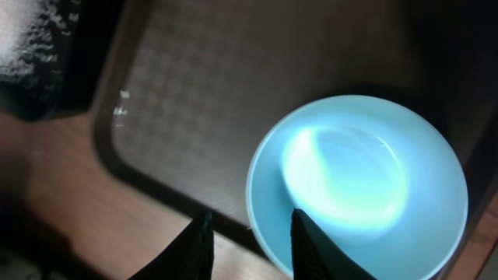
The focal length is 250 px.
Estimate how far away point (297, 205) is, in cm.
19.7
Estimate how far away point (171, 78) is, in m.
0.220
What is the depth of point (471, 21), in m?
0.170
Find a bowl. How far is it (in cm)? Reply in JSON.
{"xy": [355, 162], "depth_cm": 18.8}
